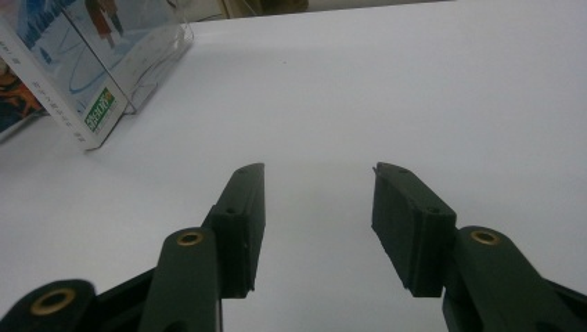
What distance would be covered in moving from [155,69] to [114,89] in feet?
0.203

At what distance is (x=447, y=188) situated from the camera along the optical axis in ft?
0.594

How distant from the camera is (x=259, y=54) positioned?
12.86 inches

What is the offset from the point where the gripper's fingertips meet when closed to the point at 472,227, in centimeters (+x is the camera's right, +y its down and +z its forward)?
(3.4, 0.8, -4.2)

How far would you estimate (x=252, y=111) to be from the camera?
0.869 ft

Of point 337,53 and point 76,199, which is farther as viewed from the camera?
point 337,53

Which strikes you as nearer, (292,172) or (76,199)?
(292,172)

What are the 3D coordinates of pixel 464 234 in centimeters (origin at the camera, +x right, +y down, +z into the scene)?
(3.9, 1.5, 6.8)

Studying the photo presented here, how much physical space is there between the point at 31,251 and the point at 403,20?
0.388m

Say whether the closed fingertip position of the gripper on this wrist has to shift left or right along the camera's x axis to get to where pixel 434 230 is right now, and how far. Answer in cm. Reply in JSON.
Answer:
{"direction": "right", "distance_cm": 2.4}

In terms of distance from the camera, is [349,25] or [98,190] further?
[349,25]

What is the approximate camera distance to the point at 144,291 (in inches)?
2.54

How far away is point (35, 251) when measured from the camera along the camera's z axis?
0.691 feet

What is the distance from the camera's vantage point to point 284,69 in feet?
0.977

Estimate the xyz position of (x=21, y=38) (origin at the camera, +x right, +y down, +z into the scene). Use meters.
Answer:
(-0.181, -0.086, 0.200)

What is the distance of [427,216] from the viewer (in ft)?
0.231

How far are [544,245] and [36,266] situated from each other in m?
0.305

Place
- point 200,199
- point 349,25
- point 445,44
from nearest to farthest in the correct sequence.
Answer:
point 200,199
point 445,44
point 349,25

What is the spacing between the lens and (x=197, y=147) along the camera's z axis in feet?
0.813

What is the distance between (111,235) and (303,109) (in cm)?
17.1

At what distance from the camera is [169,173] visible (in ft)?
0.769

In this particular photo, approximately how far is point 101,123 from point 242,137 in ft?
0.455

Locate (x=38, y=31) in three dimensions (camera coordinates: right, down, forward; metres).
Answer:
(-0.179, -0.095, 0.210)

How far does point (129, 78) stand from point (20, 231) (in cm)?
16.4

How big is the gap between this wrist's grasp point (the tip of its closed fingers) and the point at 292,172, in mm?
100

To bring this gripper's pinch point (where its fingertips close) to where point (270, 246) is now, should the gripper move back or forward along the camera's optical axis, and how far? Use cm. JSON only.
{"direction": "forward", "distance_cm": 6.6}

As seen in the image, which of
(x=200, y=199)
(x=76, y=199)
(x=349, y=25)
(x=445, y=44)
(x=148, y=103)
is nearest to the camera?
(x=200, y=199)
